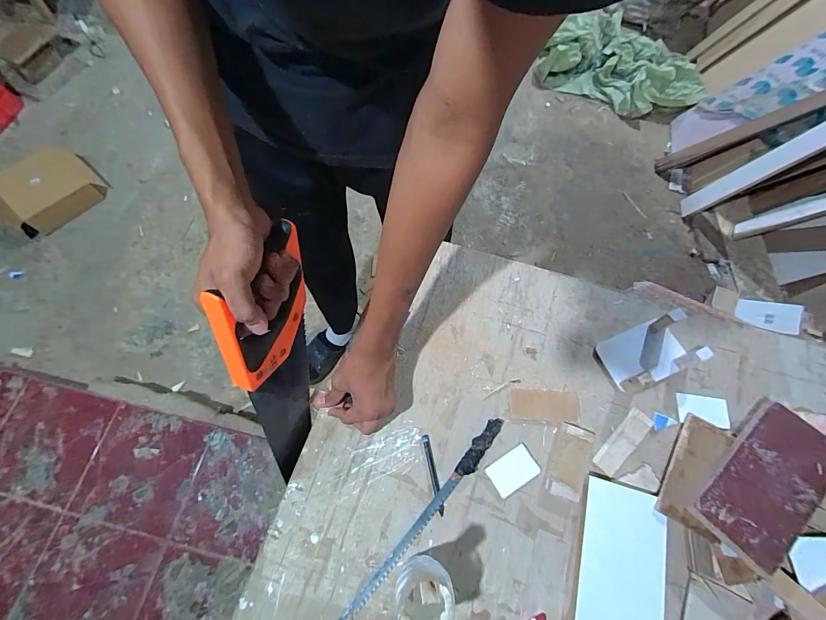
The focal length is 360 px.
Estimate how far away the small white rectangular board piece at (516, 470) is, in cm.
49.0
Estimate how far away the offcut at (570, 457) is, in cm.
48.7
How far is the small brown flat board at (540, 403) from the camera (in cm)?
52.2
